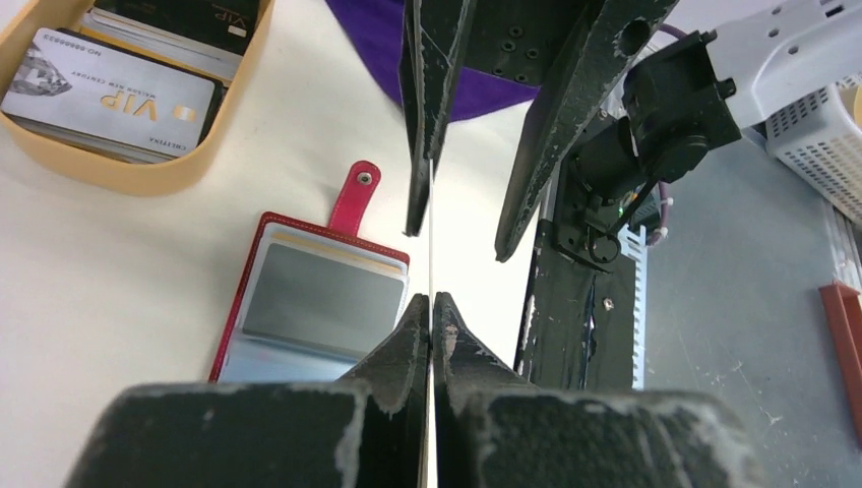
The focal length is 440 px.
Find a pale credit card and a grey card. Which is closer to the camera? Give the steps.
Pale credit card: pixel (90, 90), depth ~ 23.4 cm
Grey card: pixel (324, 304), depth ~ 26.2 cm
Depths: 23.4 < 26.2
Answer: pale credit card
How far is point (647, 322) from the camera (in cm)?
40.9
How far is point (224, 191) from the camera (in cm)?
27.7
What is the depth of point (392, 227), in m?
0.32
